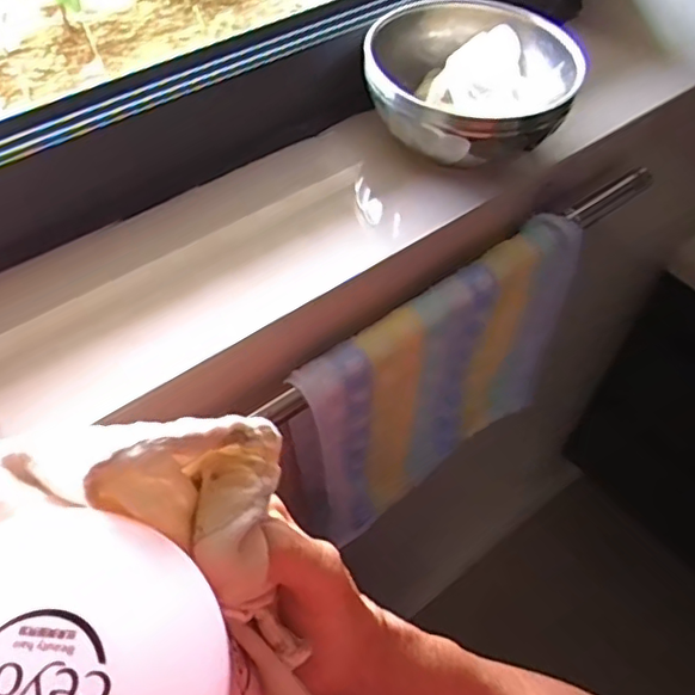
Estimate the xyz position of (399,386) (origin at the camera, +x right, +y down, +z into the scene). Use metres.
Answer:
(0.034, 0.026, 0.454)

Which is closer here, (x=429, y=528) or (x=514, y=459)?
(x=514, y=459)

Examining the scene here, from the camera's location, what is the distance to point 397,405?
1.550 feet

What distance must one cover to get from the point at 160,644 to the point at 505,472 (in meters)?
1.15

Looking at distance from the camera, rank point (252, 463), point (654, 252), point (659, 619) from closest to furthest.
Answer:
point (252, 463) < point (654, 252) < point (659, 619)

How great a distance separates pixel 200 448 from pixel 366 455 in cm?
27.8

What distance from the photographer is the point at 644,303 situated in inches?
34.25

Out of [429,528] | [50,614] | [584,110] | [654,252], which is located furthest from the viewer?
[429,528]

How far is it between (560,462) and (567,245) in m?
0.79

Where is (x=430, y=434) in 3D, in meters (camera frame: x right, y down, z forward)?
(0.070, 0.074, 0.575)

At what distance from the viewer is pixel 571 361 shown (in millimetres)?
1037

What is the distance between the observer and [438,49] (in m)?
0.48

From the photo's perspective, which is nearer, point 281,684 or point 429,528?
point 281,684

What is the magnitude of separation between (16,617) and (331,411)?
238 millimetres

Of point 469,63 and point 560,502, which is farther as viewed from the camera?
point 560,502

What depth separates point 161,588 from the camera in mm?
198

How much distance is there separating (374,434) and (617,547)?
91.6 centimetres

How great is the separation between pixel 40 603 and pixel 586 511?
116.8cm

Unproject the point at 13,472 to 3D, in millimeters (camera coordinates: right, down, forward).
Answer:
(-117, 44, 236)

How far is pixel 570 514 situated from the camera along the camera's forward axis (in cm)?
124.4

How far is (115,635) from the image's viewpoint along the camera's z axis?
0.620 feet

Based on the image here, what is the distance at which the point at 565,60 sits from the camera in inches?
17.95

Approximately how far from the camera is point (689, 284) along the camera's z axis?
0.79 m
